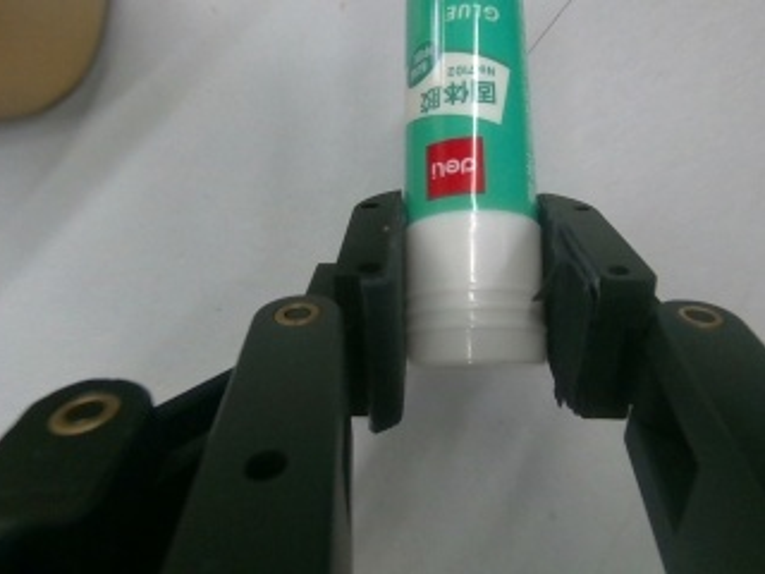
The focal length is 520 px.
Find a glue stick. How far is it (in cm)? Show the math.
Location: (467, 144)
Opposite edges: (407, 182), (531, 182)
Span in pixels = 531 - 407 = 124 px
True span ≈ 2.0 cm
Distance = focal length × true span / span in pixels = 520 × 2.0 / 124 = 8.4 cm
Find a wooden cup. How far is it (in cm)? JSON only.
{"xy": [13, 53], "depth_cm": 12.1}
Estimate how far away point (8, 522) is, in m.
0.043
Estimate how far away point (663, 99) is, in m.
0.158
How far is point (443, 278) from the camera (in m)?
0.079
